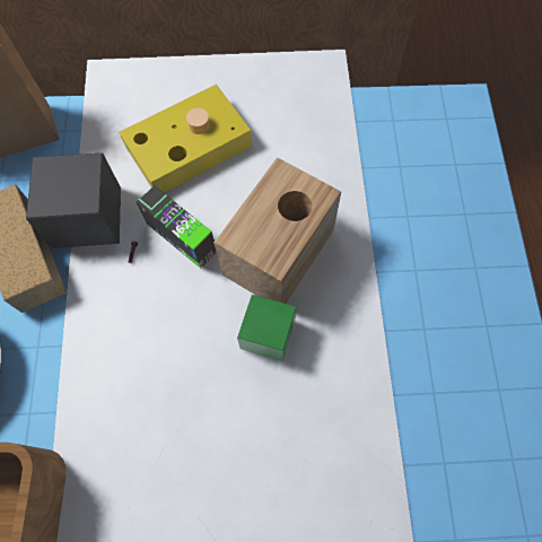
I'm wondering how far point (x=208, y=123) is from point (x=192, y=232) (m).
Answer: 0.12 m.
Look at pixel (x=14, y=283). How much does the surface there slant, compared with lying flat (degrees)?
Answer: 0 degrees.
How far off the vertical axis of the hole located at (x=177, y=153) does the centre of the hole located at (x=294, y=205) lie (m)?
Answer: 0.14 m.
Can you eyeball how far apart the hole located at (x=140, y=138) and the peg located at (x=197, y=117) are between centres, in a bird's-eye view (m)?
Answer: 0.06 m.
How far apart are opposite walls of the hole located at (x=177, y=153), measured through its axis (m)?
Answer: 0.02 m.
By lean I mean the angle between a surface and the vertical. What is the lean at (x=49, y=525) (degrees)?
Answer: 0 degrees.
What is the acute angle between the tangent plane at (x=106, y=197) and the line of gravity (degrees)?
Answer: 0 degrees.
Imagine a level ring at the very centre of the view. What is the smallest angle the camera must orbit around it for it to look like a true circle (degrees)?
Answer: 22 degrees.
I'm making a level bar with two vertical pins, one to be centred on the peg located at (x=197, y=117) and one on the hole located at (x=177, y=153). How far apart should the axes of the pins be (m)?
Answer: 0.04 m.
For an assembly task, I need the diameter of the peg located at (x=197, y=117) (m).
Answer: 0.02 m.
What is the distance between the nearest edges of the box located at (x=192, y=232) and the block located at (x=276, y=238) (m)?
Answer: 0.02 m.
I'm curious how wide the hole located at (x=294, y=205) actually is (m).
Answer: 0.03 m.
